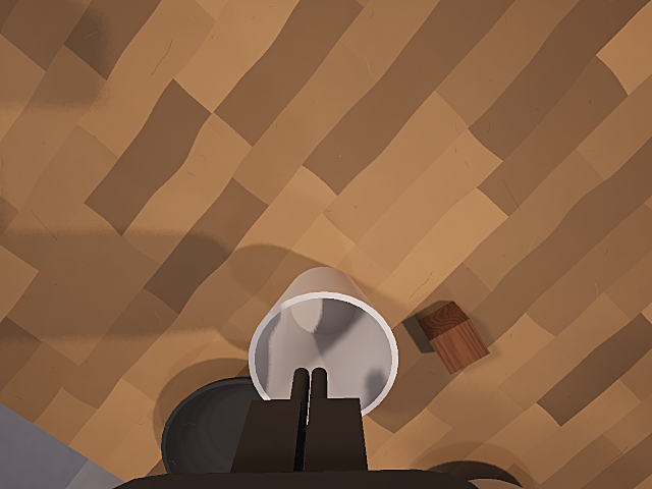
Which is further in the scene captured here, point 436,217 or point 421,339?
point 421,339

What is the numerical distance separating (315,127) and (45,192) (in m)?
0.179

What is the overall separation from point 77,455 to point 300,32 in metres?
1.553

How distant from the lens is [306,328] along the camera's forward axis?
25.0 centimetres

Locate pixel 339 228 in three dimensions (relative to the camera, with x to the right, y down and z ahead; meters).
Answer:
(0.009, -0.010, 0.238)

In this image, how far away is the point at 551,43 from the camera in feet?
0.695

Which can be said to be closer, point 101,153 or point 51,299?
point 101,153

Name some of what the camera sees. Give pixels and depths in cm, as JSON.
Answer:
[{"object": "block", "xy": [453, 337], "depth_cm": 22.5}, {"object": "cup", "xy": [325, 340], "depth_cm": 24.5}]

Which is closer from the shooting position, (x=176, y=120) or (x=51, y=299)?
(x=176, y=120)

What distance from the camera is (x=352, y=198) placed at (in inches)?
9.17

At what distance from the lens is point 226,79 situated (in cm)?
21.6

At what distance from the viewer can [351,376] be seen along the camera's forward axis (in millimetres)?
207

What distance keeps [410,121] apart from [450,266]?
0.099 meters

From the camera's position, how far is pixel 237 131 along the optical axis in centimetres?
22.3

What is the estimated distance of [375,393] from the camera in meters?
0.184

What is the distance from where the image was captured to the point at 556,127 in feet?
0.732

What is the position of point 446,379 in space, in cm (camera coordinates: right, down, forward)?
(8.9, 10.0, 26.5)

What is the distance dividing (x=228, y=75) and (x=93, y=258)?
0.151 meters
